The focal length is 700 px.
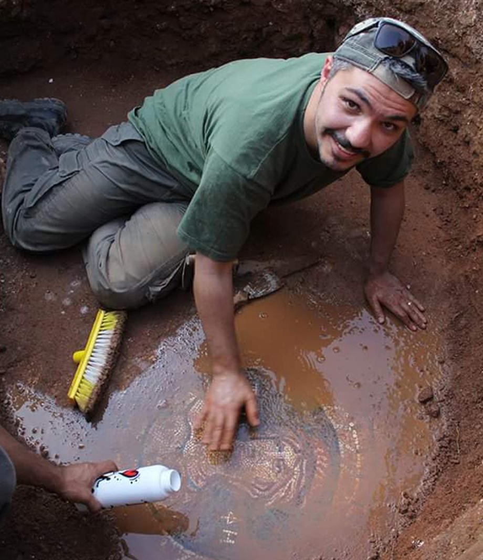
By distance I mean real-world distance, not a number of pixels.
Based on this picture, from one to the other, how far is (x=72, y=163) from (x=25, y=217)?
9.9 inches

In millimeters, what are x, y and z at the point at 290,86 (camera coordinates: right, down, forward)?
(127, -503, 1819)

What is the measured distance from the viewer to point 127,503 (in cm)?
183

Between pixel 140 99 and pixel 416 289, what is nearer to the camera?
pixel 416 289

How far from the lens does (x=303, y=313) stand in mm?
2342

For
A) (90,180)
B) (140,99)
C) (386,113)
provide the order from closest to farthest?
1. (386,113)
2. (90,180)
3. (140,99)

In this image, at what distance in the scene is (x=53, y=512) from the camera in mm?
1967

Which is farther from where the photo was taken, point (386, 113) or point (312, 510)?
point (312, 510)

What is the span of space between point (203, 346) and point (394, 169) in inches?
32.4

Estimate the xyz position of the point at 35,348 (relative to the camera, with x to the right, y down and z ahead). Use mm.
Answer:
(-681, 226, 2305)

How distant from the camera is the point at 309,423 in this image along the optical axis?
213 centimetres

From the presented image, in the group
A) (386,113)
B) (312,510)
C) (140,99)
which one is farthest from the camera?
(140,99)

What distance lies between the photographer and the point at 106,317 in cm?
229

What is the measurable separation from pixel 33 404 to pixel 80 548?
495 millimetres

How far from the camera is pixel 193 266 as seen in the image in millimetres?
2240

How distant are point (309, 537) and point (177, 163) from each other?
1183 mm

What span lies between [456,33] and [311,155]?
33.6 inches

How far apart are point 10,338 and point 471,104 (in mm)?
1746

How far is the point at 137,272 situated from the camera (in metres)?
2.28

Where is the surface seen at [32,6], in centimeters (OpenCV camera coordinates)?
(-80, -104, 266)

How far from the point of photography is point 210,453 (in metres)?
2.07

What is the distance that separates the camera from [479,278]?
92.7 inches

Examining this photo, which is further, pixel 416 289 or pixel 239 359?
pixel 416 289
